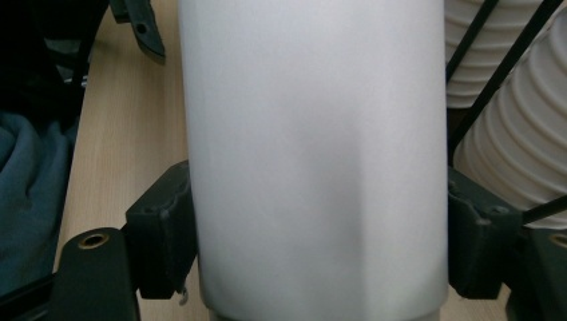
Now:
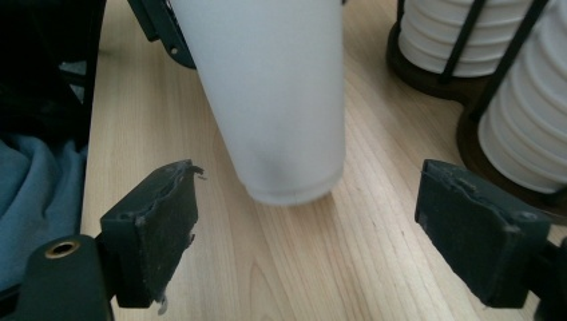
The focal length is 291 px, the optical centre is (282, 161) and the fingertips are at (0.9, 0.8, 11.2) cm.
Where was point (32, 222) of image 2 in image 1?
[16, 200]
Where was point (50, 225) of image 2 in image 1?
[32, 205]
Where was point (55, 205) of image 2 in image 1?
[39, 185]
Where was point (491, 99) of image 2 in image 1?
[480, 112]
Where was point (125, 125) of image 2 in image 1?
[118, 113]
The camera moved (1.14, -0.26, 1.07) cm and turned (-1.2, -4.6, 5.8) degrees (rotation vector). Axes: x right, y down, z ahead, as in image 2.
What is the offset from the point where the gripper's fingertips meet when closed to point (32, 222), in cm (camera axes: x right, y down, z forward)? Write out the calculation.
Same point in image 1: (16, 200)
Lens distortion: small
Corrected for the turn = (16, 200) rotated by (1.2, 4.6, -5.8) degrees = (61, 215)
Shift in x = 61 - 32 = 29 px
Pixels from centre = 61 - 282 = -221 px
Depth = (focal length × move right - pixels from centre × move ahead) / shift = (291 × 1.14 - (-221) × 1.07) / 29 = (331.74 - (-236.47)) / 29 = 568.21 / 29 = 19.6 cm
Right of the camera ≈ -17.0 cm
Down from the camera ≈ 4.2 cm
From the fingertips = (right, down, depth) - fingertips = (-17.0, 4.2, 19.6) - (0.9, 0.8, 11.2) = (-17.9, 3.4, 8.4) cm
If I closed now, would that point be between the fingertips? no
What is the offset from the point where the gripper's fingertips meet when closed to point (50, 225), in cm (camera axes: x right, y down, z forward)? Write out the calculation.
Same point in image 1: (32, 205)
Lens distortion: small
Corrected for the turn = (32, 205) rotated by (1.2, 4.6, -5.8) degrees = (76, 219)
Shift in x = 76 - 50 = 26 px
Pixels from centre = 76 - 282 = -206 px
Depth = (focal length × move right - pixels from centre × move ahead) / shift = (291 × 1.14 - (-206) × 1.07) / 26 = (331.74 - (-220.42)) / 26 = 552.16 / 26 = 21.2 cm
Right of the camera ≈ -17.1 cm
Down from the camera ≈ 4.7 cm
From the fingertips = (right, down, depth) - fingertips = (-17.1, 4.7, 21.2) - (0.9, 0.8, 11.2) = (-18.0, 3.9, 10.0) cm
If I closed now, would that point be between the fingertips? no
